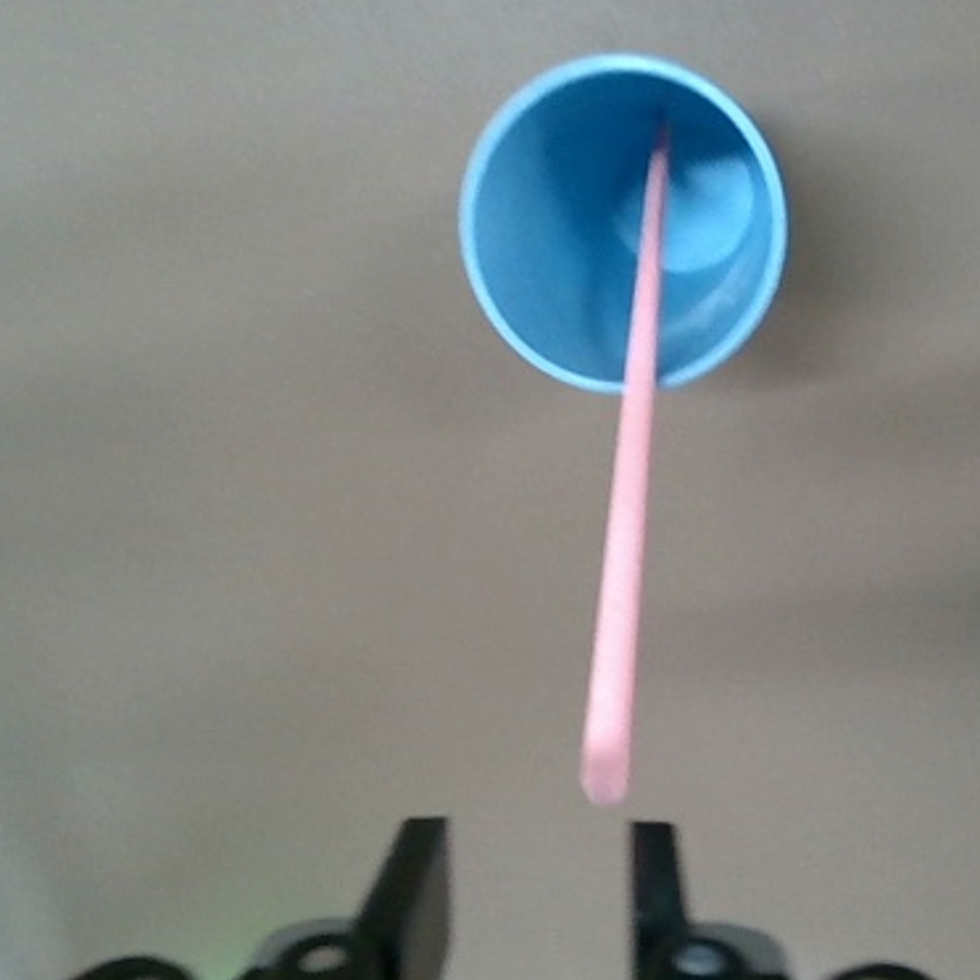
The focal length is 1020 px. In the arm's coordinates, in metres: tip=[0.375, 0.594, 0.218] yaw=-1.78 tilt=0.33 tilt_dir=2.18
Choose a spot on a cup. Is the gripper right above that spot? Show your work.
Cup: pixel (551, 272)
Where the gripper would land: (713, 466)
Error right in the image ≈ -0.043 m
Error up in the image ≈ 0.076 m
Image right, in the arm's axes = (cos(yaw), sin(yaw)) = (cos(-1.78), sin(-1.78)) = (-0.208, -0.978)
Image up, in the arm's axes = (-sin(yaw), cos(yaw)) = (0.978, -0.208)
Move = error right × image right + error up × image up = -0.043 × (-0.208, -0.978) + 0.076 × (0.978, -0.208) = (0.083, 0.026) m
Goal = tip + move = (0.375, 0.594) + (0.083, 0.026) = (0.458, 0.620) m
Length of the move = √(0.083² + 0.026²) = 0.087 m
Lined up (within 0.02 m)? 0.087 ≥ 0.02, so no
